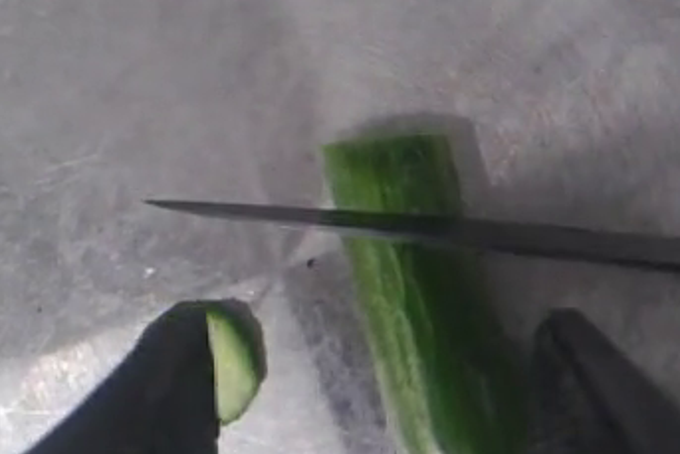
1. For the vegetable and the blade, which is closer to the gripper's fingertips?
the vegetable
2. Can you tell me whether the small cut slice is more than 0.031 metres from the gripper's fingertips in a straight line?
yes
